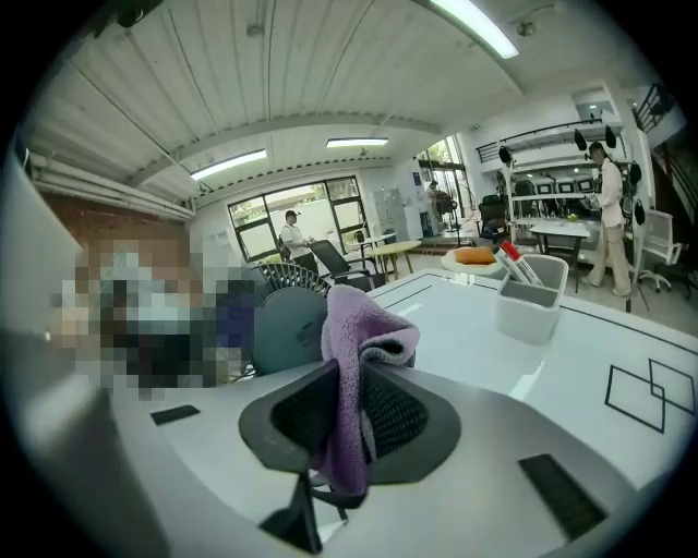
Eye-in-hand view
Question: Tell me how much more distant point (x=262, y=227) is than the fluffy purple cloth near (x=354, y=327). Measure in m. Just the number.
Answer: 3.74

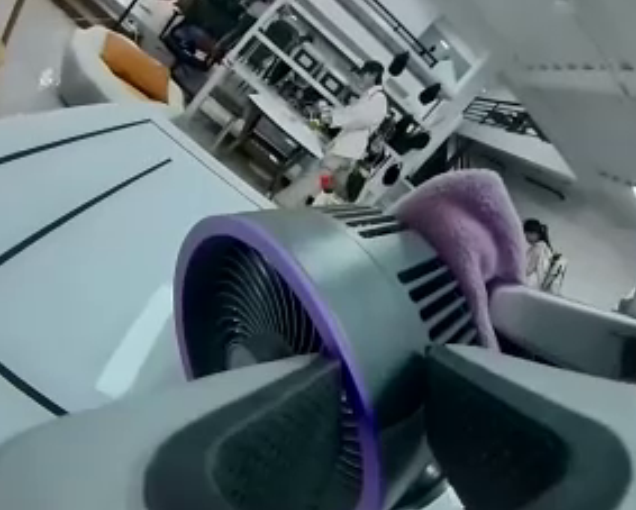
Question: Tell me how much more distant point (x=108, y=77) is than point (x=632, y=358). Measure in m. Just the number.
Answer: 1.63

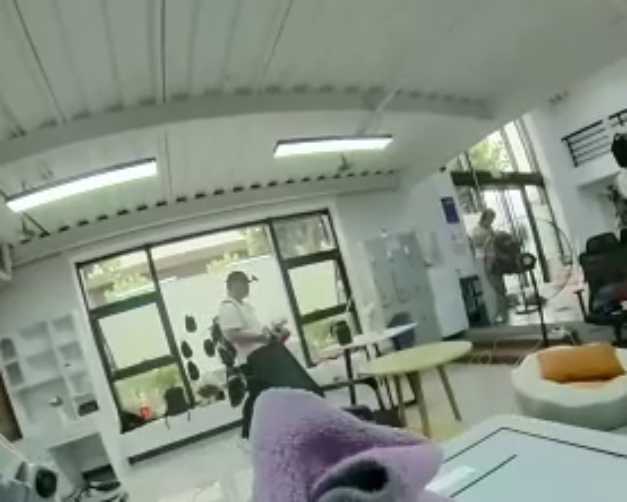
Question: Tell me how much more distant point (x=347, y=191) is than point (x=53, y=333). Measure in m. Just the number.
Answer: 1.73

